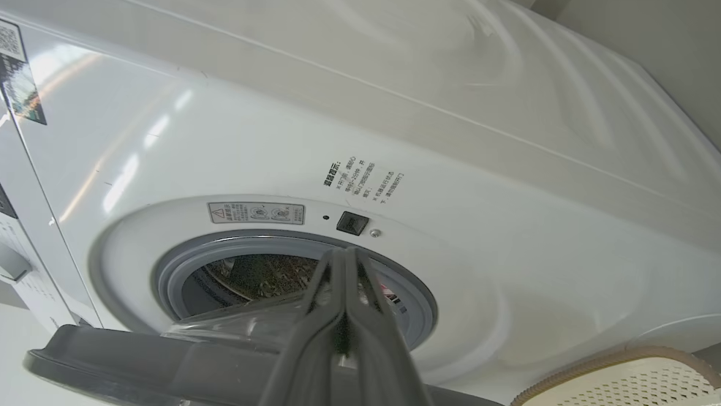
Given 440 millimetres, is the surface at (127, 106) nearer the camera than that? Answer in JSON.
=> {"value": true}
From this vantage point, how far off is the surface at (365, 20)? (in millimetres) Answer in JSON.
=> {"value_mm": 261}
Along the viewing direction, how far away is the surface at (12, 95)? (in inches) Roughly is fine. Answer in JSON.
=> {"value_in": 7}
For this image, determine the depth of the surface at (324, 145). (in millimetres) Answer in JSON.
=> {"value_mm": 212}
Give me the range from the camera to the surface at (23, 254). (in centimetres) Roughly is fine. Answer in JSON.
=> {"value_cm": 32}
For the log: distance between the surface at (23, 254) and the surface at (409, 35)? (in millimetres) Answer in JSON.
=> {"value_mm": 408}
